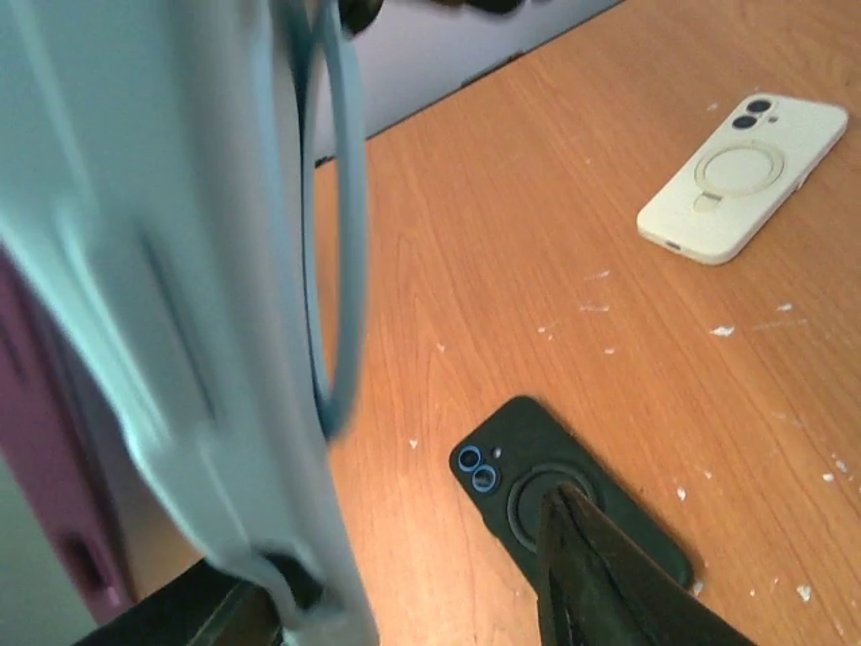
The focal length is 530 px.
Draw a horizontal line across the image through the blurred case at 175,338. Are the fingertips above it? No
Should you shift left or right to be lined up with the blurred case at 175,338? Left
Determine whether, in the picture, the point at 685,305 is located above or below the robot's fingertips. Above
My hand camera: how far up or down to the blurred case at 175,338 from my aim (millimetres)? 51 millimetres up
